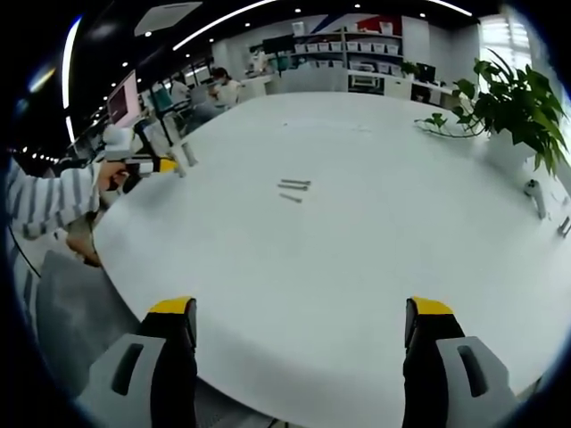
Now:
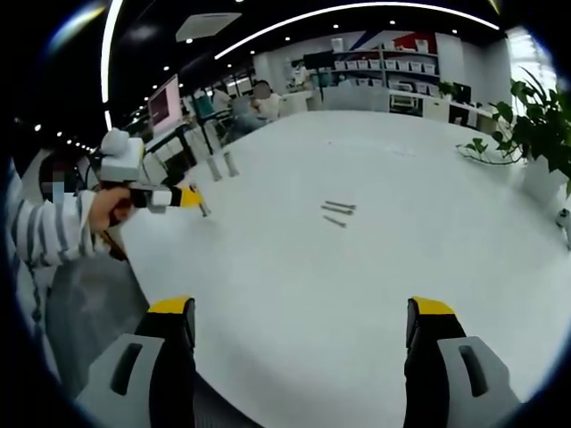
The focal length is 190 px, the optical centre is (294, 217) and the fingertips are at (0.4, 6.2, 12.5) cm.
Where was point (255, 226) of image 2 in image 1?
[216, 211]
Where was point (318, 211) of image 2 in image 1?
[275, 190]
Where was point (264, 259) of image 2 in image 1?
[226, 241]
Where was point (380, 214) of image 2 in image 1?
[336, 188]
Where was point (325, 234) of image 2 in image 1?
[282, 212]
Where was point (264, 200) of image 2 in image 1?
[223, 185]
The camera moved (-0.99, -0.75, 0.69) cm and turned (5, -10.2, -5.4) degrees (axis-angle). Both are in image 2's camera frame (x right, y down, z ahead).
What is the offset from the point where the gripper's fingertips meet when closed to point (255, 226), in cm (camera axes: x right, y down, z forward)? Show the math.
Match in image 1: (216, 211)
Lens distortion: small
Without the rotation = (216, 211) rotated by (-5, 10.2, 5.4) degrees = (253, 222)
Disparity in y = 222 - 226 = -4 px, too small to triangulate
Depth by eye ≈ 30.3 cm
Right of the camera = (x - centre x) × depth / focal length = (255 - 294) × 30.3 / 190 = -6.2 cm
Down from the camera = (y - centre y) × depth / focal length = (226 - 217) × 30.3 / 190 = 1.4 cm
From the fingertips = (right, down, depth) - fingertips = (-6.2, 1.4, 30.3) - (0.4, 6.2, 12.5) = (-6.6, -4.8, 17.8) cm
Would closing now pinch that exact spot? no
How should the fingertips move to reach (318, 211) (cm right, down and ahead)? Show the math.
Match in image 1: (275, 190)
Lens distortion: small
Without the rotation = (275, 190) rotated by (-5, 10.2, 5.4) degrees = (311, 207)
Disparity in x = 311 - 318 = -7 px, too small to triangulate
Depth by eye ≈ 30.1 cm
Right of the camera = (x - centre x) × depth / focal length = (318 - 294) × 30.1 / 190 = 3.8 cm
Down from the camera = (y - centre y) × depth / focal length = (211 - 217) × 30.1 / 190 = -1.0 cm
From the fingertips = (right, down, depth) - fingertips = (3.8, -1.0, 30.1) - (0.4, 6.2, 12.5) = (3.4, -7.2, 17.6) cm
Would closing now pinch that exact spot? no
